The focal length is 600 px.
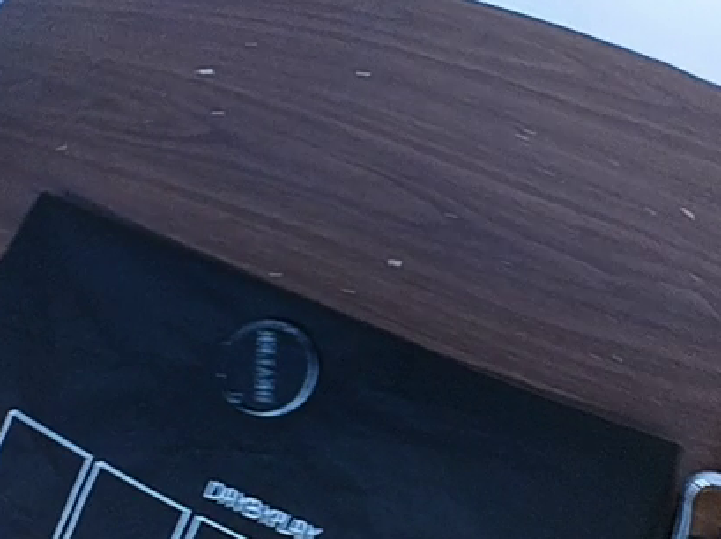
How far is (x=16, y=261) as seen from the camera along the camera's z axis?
0.402 metres

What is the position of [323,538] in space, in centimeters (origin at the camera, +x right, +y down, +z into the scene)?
(-2.2, 15.2, 31.7)

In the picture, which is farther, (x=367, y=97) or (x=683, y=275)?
(x=367, y=97)

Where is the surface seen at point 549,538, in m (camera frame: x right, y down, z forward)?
(0.104, 0.149, 0.299)

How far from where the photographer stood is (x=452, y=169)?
1.409ft

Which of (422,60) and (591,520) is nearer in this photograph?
(591,520)

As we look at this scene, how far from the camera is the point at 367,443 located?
1.116ft

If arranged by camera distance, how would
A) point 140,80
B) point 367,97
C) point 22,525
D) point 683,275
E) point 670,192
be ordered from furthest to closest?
point 140,80 > point 367,97 > point 670,192 > point 683,275 > point 22,525

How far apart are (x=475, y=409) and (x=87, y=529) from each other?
25.5 centimetres

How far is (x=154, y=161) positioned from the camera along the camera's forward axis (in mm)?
454

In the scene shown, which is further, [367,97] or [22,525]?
[367,97]

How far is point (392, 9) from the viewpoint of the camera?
51.6cm

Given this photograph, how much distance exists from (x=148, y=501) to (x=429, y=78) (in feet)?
1.236

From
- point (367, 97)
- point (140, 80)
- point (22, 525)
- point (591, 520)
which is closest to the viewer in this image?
point (591, 520)

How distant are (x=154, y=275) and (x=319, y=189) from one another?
13.2 centimetres

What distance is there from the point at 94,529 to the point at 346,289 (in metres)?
0.226

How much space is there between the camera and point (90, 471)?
13.52 inches

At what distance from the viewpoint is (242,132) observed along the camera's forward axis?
459 mm

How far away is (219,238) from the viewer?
1.366ft

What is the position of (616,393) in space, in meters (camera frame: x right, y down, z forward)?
(0.160, 0.076, 0.346)

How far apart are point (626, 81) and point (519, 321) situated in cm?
25.1

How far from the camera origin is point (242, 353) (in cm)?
37.1

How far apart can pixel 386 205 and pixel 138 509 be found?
0.858 feet
